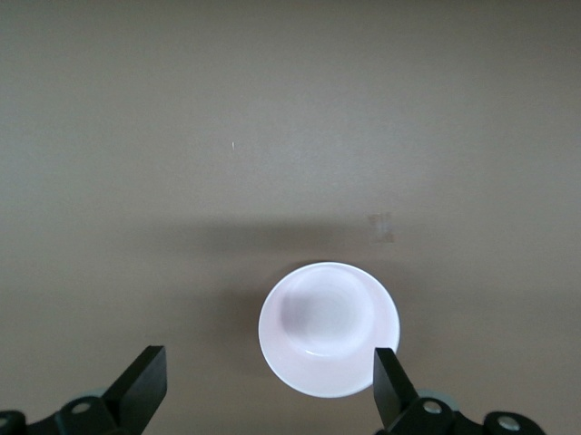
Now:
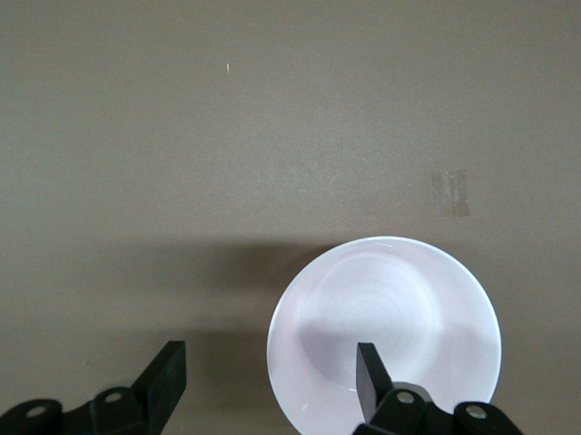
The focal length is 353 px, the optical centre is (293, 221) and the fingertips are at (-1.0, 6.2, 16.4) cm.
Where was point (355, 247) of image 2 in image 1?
[318, 266]
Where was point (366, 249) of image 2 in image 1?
[325, 266]
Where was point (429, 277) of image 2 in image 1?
[365, 285]
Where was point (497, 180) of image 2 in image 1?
[413, 219]
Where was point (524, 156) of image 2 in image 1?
[431, 204]
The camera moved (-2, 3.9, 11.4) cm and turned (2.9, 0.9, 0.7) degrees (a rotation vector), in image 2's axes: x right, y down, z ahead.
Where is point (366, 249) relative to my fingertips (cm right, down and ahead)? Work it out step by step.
In image 1: (325, 266)
Lens distortion: small
Without the rotation = (325, 266) rotated by (-2.9, -0.9, -0.7) degrees = (320, 284)
Disparity in x = 320 − 366 = -46 px
Pixels from centre = 320 − 293 = 27 px
Depth = (focal length × move right − pixels from centre × move ahead) ÷ disparity = (353 × (-2) − 27 × 11.4) ÷ (-46) = (-706 − 307.8) ÷ (-46) = -1013.8 ÷ (-46) = 22.0 cm
Right of the camera = (x − centre x) × depth ÷ focal length = (366 − 293) × 22.0 ÷ 353 = 4.5 cm
Down from the camera = (y − centre y) × depth ÷ focal length = (249 − 221) × 22.0 ÷ 353 = 1.7 cm
Offset = (right, down, depth) − fingertips = (4.5, 1.7, 22.0) − (-1.0, 6.2, 16.4) = (5.5, -4.5, 5.6) cm
Between the fingers? no
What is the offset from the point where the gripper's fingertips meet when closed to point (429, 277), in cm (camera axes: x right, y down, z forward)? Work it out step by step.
In image 1: (365, 285)
Lens distortion: small
Without the rotation = (365, 285) rotated by (-2.9, -0.9, -0.7) degrees = (361, 303)
Disparity in x = 361 − 429 = -68 px
Pixels from centre = 361 − 293 = 68 px
Depth = (focal length × move right − pixels from centre × move ahead) ÷ disparity = (353 × (-2) − 68 × 11.4) ÷ (-68) = (-706 − 775.2) ÷ (-68) = -1481.2 ÷ (-68) = 21.8 cm
Right of the camera = (x − centre x) × depth ÷ focal length = (429 − 293) × 21.8 ÷ 353 = 8.4 cm
Down from the camera = (y − centre y) × depth ÷ focal length = (277 − 221) × 21.8 ÷ 353 = 3.5 cm
Offset = (right, down, depth) − fingertips = (8.4, 3.5, 21.8) − (-1.0, 6.2, 16.4) = (9.4, -2.7, 5.4) cm
Between the fingers? no
